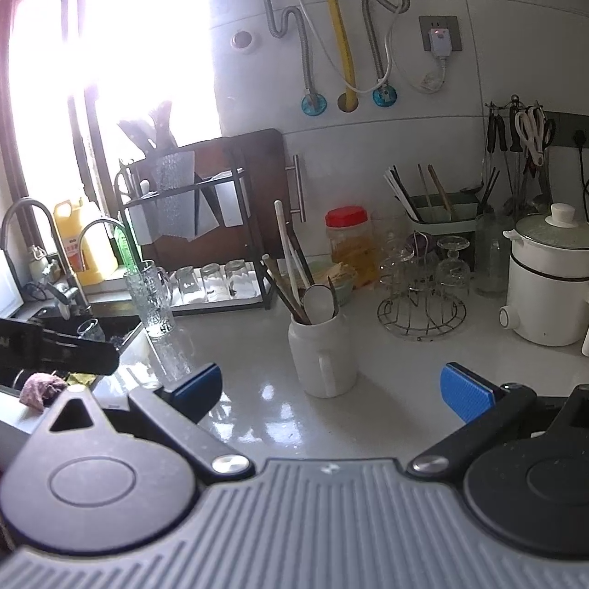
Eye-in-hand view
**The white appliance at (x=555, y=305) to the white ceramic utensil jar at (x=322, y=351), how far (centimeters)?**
36.7 cm

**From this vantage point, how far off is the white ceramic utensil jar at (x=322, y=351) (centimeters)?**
44.7 cm

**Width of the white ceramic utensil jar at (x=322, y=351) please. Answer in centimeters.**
8.6 cm

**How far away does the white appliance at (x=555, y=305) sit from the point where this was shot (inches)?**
17.7 in

